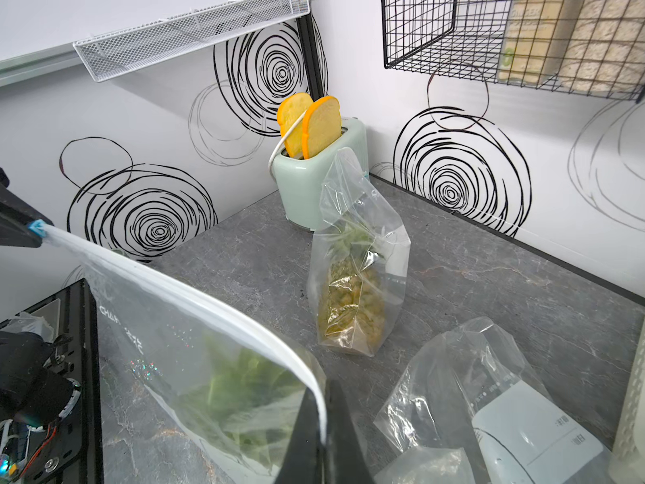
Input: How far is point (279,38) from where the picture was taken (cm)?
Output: The range from the camera to point (279,38) is 68.0 centimeters.
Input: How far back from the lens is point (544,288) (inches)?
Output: The distance between the lens and point (544,288) is 16.8 inches.
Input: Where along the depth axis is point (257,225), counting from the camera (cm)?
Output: Looking through the camera, point (257,225) is about 67.9 centimeters away.
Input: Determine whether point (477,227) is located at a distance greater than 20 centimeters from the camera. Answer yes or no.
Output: yes
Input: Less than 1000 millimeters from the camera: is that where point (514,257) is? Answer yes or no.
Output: yes
